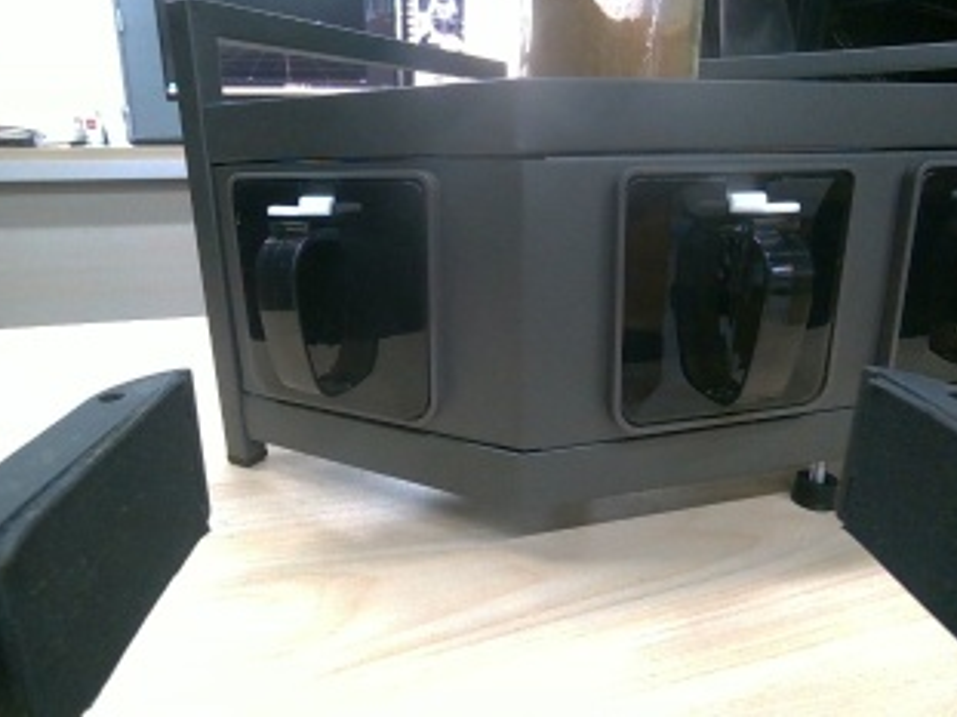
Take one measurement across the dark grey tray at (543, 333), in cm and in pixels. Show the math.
Real span ≈ 12.5 cm
Edges: (609, 493), (649, 83)
Apparent span = √((649 - 609)² + (493 - 83)²) = 412 px
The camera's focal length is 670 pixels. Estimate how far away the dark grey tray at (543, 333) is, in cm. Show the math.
Distance = focal length · real span / apparent span = 670 · 12.5 / 412 = 20.3 cm
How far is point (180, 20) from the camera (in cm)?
22.3
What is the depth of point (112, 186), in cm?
140.7
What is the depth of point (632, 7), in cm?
26.0
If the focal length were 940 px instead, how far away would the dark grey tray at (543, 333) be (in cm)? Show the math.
Distance = focal length · real span / apparent span = 940 · 12.5 / 412 = 28.5 cm
